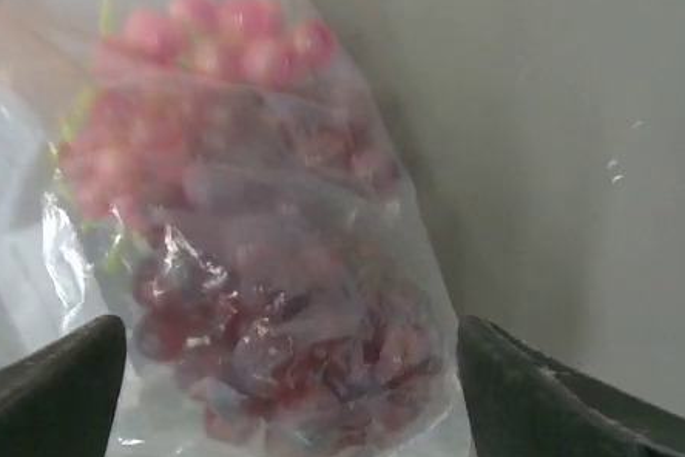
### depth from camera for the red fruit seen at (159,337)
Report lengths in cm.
19

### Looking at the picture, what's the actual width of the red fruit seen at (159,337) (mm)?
16

